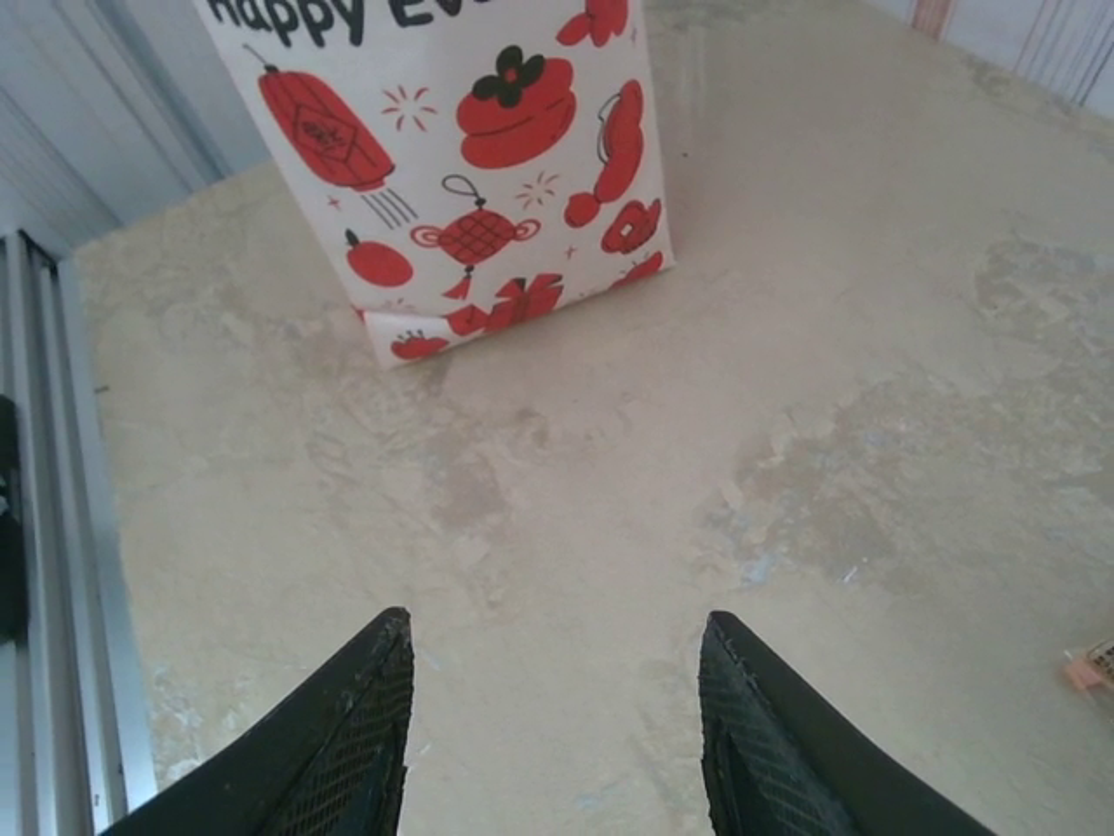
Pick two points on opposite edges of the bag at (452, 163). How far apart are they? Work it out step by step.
True span: about 18.6 cm
Opposite edges: (290, 183), (656, 140)
Span in pixels = sqrt((656 - 290)^2 + (183 - 140)^2) = 369 px
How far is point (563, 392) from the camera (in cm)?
41.8
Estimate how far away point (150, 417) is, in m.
0.465
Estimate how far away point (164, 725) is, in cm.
34.4
